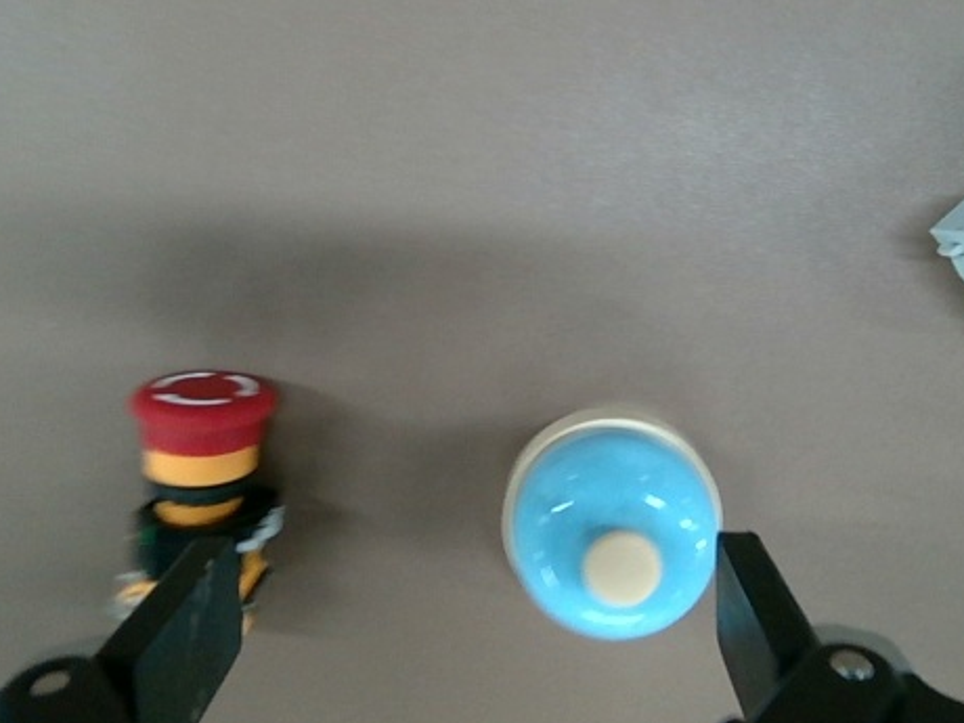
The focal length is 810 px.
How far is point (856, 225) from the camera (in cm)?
24.1
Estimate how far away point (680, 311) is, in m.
0.24
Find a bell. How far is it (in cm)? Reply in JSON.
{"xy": [610, 529], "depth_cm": 21.2}
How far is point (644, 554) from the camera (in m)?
0.21
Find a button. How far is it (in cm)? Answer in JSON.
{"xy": [200, 451], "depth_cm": 22.0}
